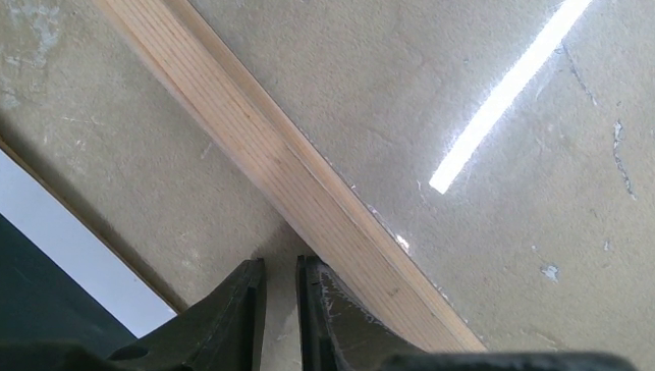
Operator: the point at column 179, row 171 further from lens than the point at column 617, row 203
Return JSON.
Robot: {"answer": false}
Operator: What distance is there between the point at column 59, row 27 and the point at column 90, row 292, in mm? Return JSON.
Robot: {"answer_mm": 83}
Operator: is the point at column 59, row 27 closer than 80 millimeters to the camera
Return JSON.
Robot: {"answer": false}
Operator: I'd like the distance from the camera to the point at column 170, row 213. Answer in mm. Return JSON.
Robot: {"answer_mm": 140}
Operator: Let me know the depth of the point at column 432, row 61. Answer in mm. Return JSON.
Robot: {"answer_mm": 141}
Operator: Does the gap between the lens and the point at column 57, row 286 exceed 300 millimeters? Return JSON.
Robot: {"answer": false}
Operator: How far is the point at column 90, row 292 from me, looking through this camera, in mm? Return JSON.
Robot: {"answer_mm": 140}
